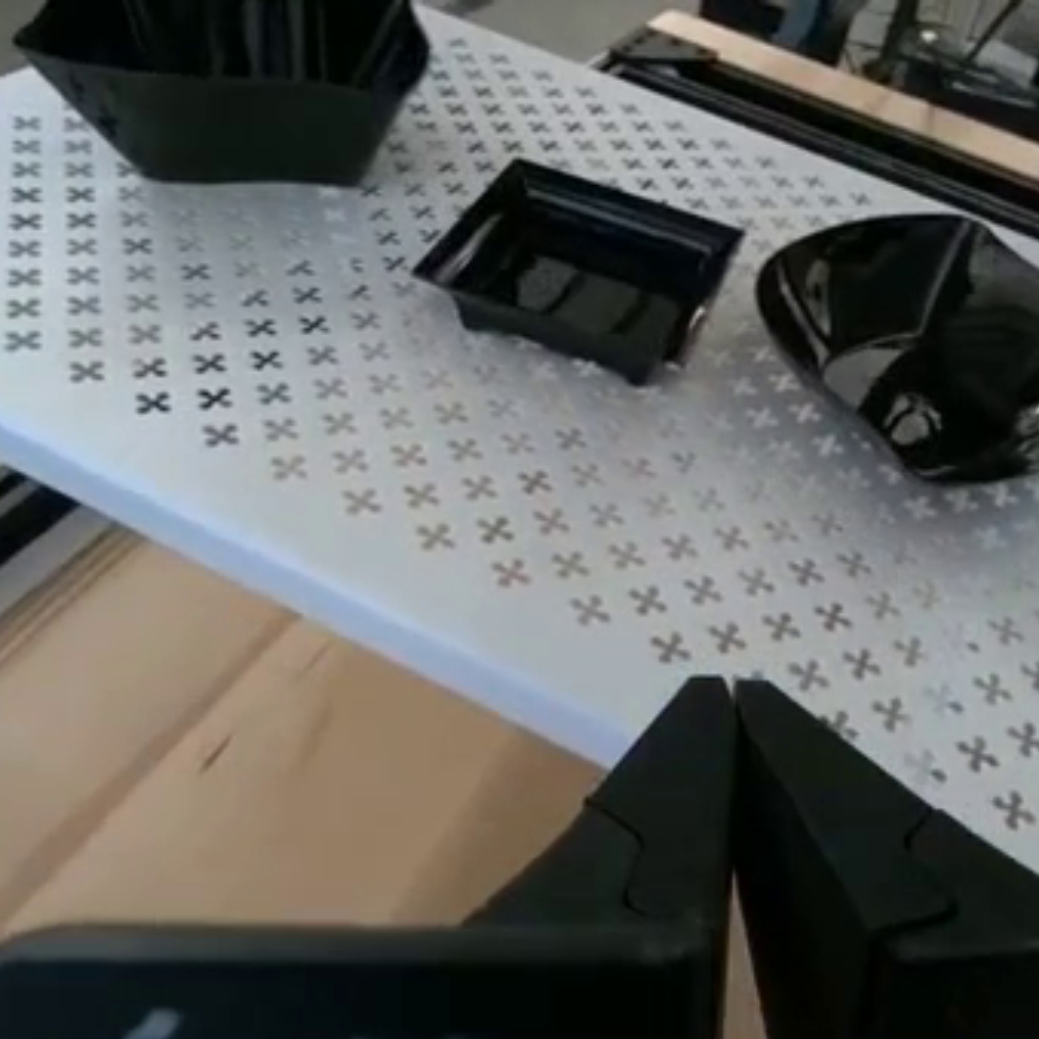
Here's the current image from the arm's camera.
How wide does the hand have to open to take the small square black plate at (x=574, y=265)? In mm, please. Leave out the unit.
60
How far off is the rounded glossy black dish at (x=976, y=363) from whoever took this picture? In mm, please. Leave out the unit.
215
i need the depth for the small square black plate at (x=574, y=265)
In mm, please. Leave out the unit.
237
